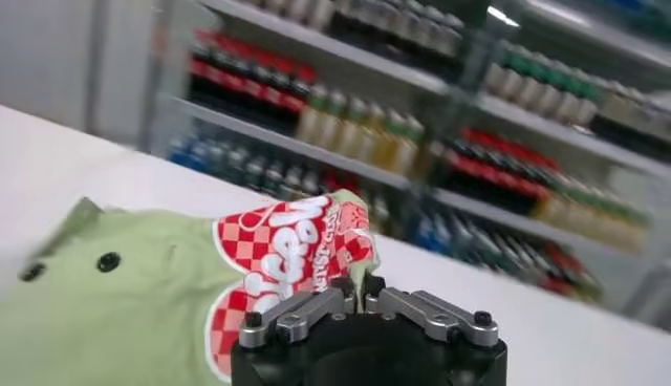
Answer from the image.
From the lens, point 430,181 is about 119.0 centimetres away.
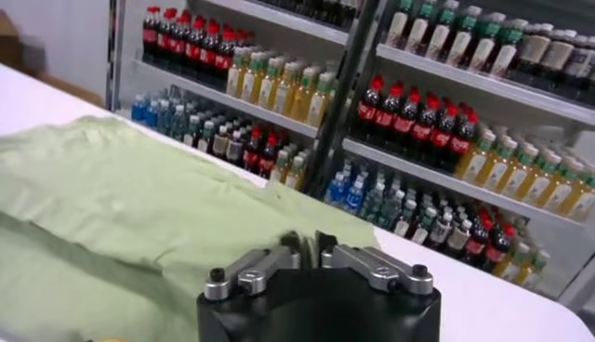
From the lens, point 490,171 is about 108.9 centimetres away.
